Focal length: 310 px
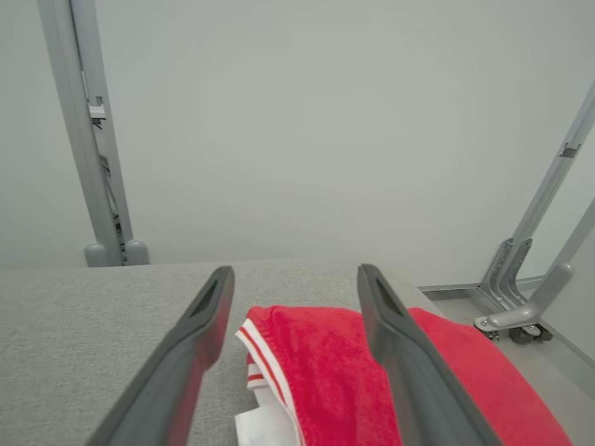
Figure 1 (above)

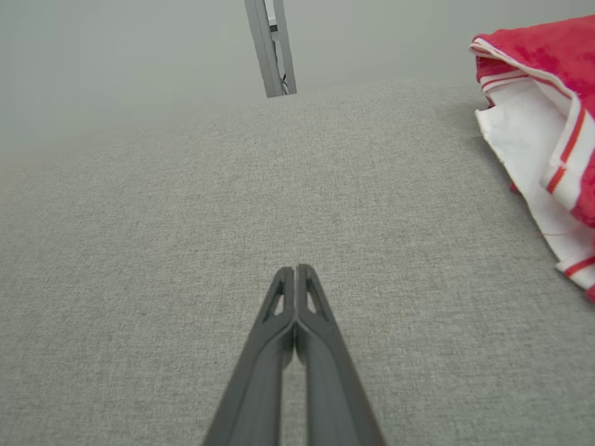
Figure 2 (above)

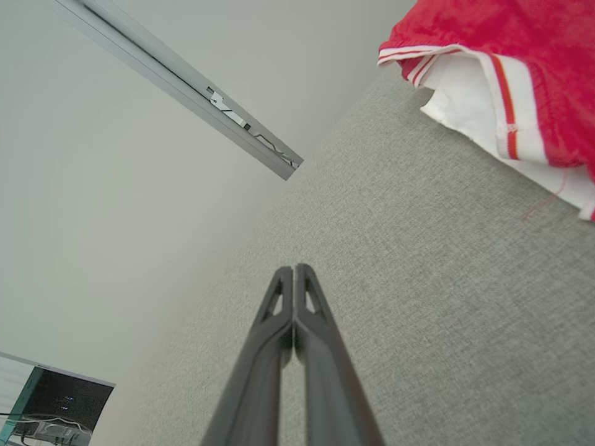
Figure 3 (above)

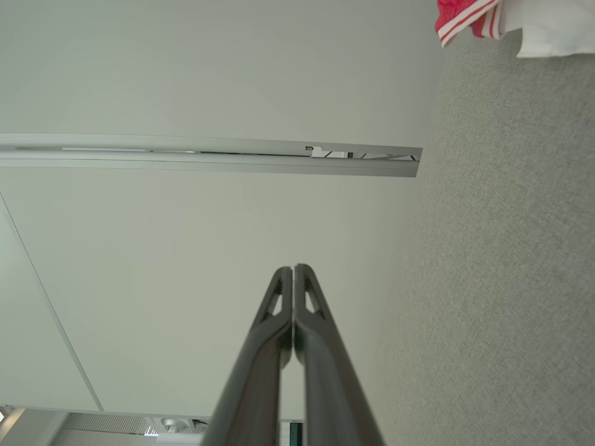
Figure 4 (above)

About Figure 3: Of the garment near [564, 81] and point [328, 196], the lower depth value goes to the garment near [564, 81].
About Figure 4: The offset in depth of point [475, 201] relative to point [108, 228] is -52 cm.
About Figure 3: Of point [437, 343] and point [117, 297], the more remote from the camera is point [117, 297].
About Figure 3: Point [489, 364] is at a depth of 13 cm.
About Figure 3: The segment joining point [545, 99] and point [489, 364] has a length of 12 cm.
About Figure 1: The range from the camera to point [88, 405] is 18 cm.
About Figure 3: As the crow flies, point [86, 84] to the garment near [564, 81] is 72 cm.
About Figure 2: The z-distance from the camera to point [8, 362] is 15 cm.
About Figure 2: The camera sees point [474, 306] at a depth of 14 cm.
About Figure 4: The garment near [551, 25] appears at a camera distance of 17 cm.
